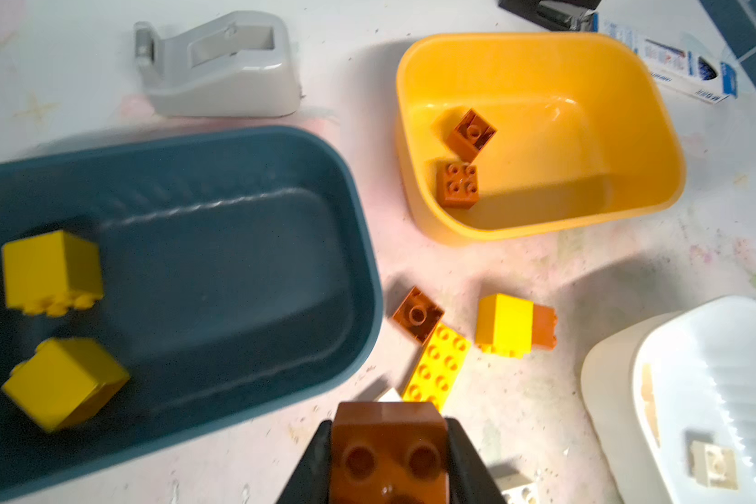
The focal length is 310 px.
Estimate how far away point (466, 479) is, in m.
0.068
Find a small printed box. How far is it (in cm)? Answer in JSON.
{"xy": [685, 68], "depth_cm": 37.0}
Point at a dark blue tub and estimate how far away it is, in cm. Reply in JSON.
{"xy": [245, 241], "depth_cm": 24.5}
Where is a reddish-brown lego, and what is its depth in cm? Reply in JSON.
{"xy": [390, 459], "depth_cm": 7.8}
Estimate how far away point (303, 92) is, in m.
0.288
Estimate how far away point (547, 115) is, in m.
0.330
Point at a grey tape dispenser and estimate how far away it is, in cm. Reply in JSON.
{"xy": [221, 68], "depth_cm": 22.4}
